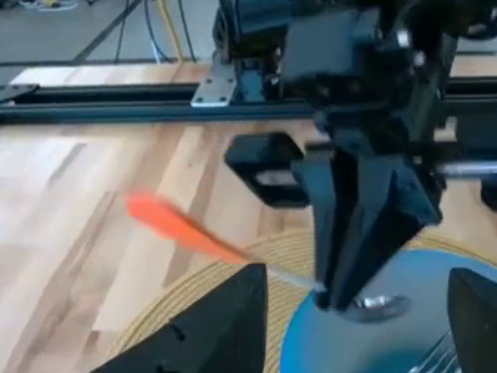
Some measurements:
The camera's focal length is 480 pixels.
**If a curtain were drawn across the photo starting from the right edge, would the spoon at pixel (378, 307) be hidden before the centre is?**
Yes

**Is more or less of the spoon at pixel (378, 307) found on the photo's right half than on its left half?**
More

